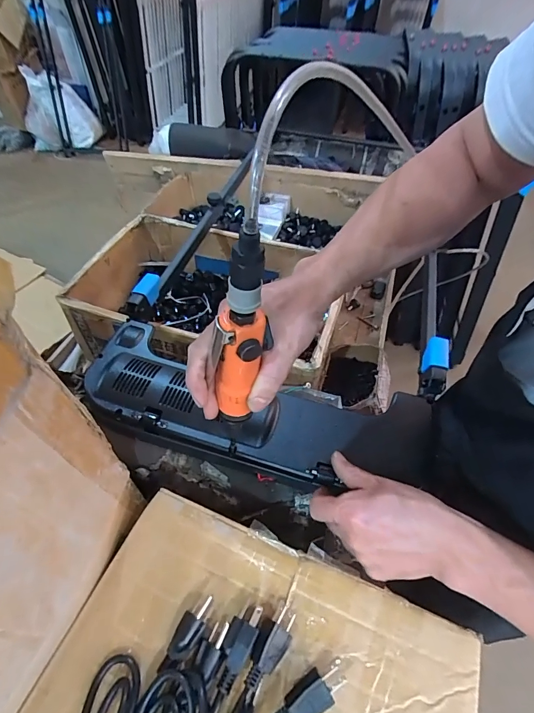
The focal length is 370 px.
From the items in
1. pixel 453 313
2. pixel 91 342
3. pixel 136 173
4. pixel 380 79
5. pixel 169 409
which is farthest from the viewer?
pixel 453 313

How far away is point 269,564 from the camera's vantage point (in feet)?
1.158

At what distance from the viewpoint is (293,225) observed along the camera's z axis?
1113mm

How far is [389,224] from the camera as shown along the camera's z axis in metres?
0.372

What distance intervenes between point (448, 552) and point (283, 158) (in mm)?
1155

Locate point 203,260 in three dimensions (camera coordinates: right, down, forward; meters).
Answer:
(-0.163, -0.243, 0.944)

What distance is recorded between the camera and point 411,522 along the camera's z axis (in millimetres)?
338

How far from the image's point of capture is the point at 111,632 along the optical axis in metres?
0.312

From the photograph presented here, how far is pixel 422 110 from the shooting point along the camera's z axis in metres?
1.081

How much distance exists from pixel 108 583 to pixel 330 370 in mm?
602

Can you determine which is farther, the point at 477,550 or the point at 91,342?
the point at 91,342

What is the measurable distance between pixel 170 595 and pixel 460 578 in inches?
10.48

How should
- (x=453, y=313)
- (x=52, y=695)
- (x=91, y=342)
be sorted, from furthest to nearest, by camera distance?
1. (x=453, y=313)
2. (x=91, y=342)
3. (x=52, y=695)

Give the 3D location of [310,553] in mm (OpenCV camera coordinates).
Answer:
(43, 200, 361)

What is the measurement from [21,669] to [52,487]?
0.148m

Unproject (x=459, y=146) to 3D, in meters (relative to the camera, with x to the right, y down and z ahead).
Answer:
(0.187, -0.203, 0.379)

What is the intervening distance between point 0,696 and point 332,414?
0.413 metres

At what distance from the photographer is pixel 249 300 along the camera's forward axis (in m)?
0.259

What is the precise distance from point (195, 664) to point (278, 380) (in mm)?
251

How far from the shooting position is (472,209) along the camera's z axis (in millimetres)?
408

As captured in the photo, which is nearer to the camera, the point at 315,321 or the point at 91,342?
the point at 315,321

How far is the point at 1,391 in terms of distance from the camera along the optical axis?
8.27 inches

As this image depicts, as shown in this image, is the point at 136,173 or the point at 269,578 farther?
the point at 136,173
